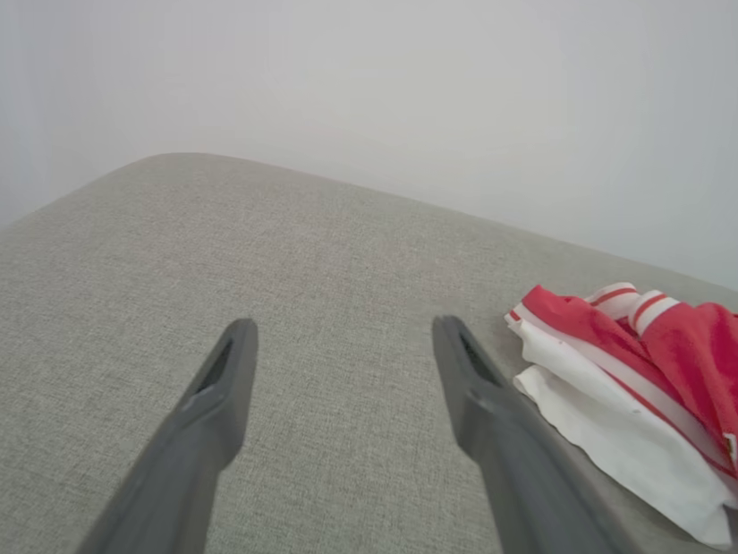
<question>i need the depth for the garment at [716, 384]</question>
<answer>8.5 in.</answer>
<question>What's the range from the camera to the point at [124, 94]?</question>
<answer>24.2 in.</answer>
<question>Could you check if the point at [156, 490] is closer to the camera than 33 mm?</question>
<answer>No.</answer>
